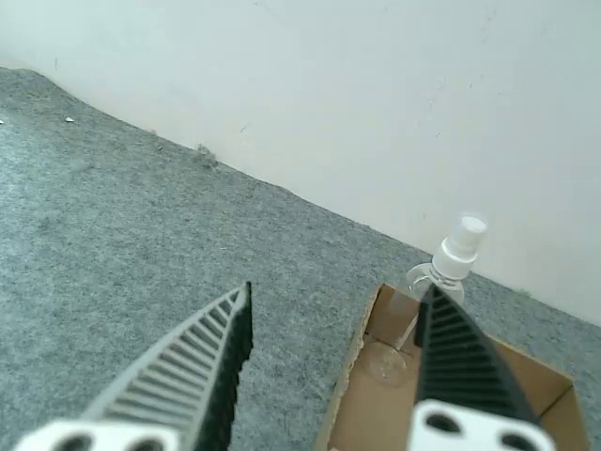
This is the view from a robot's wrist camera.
**Depth estimate for the surface at column 80, row 182, please.
1) 16in
2) 8in**
1) 16in

**Which is farther out, the surface at column 361, row 297 or the surface at column 338, row 188?
1) the surface at column 361, row 297
2) the surface at column 338, row 188**
2) the surface at column 338, row 188

**Pick the nearer of the bottle at column 452, row 256 and the surface at column 374, row 101.
1) the bottle at column 452, row 256
2) the surface at column 374, row 101**
1) the bottle at column 452, row 256

**Which object lies further away from the lens, the surface at column 286, row 329 or the surface at column 161, row 78?
1) the surface at column 286, row 329
2) the surface at column 161, row 78**
2) the surface at column 161, row 78

**How long would a straight line from the surface at column 286, row 329 to the bottle at column 452, row 256 be?
1) 6in
2) 11in
3) 40in
4) 21in**
1) 6in

**How far is the surface at column 500, row 131 from the surface at column 161, row 78?
1) 32in
2) 14in**
2) 14in

**Can you measure the surface at column 374, row 101 to the surface at column 338, row 188?
1) 6in
2) 4in
3) 2in
4) 3in**
2) 4in

